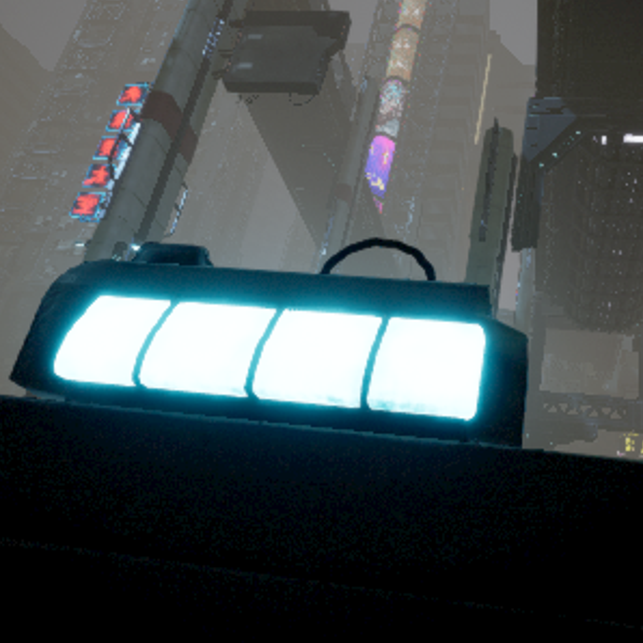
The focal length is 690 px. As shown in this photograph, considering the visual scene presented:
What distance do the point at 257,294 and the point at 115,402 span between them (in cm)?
44

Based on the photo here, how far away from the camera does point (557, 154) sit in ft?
61.6

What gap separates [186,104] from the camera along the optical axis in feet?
77.4

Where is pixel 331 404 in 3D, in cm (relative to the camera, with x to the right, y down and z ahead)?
(3, 20, 166)

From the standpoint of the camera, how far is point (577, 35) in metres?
17.8

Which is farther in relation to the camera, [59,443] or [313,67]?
[313,67]

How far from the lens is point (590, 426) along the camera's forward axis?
30395 millimetres

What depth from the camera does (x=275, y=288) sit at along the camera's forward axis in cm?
188

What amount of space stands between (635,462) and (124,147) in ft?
75.4

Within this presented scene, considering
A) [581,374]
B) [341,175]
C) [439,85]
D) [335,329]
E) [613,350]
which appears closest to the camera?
[335,329]

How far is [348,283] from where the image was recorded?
1.82 m

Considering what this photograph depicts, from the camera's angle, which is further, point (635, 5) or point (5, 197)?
point (5, 197)

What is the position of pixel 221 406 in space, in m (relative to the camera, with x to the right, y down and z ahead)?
(-0.24, 0.21, 1.75)

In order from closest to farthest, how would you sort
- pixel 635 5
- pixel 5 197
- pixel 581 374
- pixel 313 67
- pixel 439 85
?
pixel 635 5
pixel 313 67
pixel 581 374
pixel 439 85
pixel 5 197

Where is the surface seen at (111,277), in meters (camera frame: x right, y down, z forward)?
(-0.56, -0.11, 2.04)

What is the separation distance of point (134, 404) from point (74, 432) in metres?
0.16

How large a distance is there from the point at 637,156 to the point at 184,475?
2058cm

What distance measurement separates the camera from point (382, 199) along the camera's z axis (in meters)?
65.4

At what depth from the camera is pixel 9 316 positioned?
77.3 metres

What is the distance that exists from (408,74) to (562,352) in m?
38.0

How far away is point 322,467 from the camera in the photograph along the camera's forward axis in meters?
1.60

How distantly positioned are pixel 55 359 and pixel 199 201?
3111 inches

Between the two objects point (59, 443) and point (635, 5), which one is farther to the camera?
point (635, 5)
